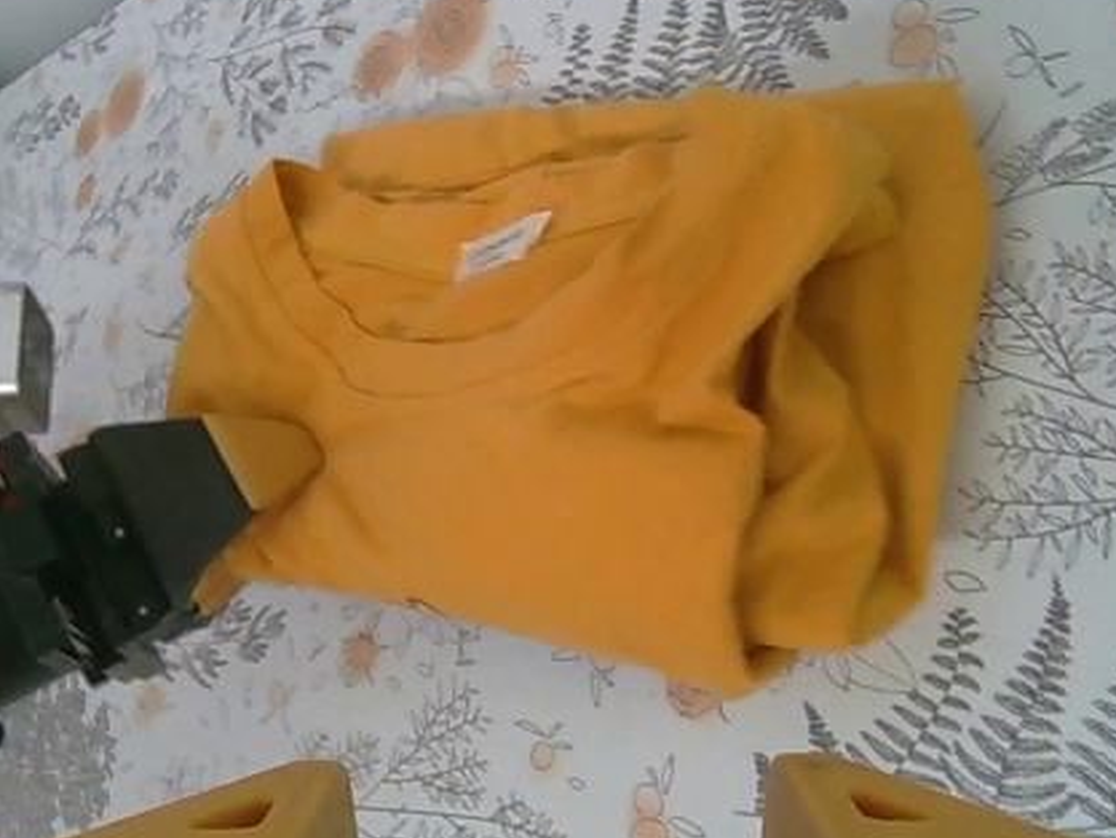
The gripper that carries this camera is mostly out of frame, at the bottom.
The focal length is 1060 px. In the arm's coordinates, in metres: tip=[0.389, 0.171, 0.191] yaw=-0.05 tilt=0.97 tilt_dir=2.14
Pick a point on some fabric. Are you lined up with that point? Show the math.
Fabric: at (648, 443)
Where the gripper would land if lowered vertically: (1095, 762)
Error right in the picture ≈ -0.068 m
Error up in the picture ≈ 0.069 m
Picture right, in the arm's axes = (cos(yaw), sin(yaw)) = (cos(-0.05), sin(-0.05)) = (0.999, -0.050)
Picture up, in the arm's axes = (-sin(yaw), cos(yaw)) = (0.050, 0.999)
Move = error right × picture right + error up × picture up = -0.068 × (0.999, -0.050) + 0.069 × (0.050, 0.999) = (-0.064, 0.072) m
New position = tip + move = (0.389, 0.171) + (-0.064, 0.072) = (0.325, 0.243) m
Length of the move = √((-0.064)² + 0.072²) = 0.096 m
Lined up (within 0.02 m)? 0.096 ≥ 0.02, so no
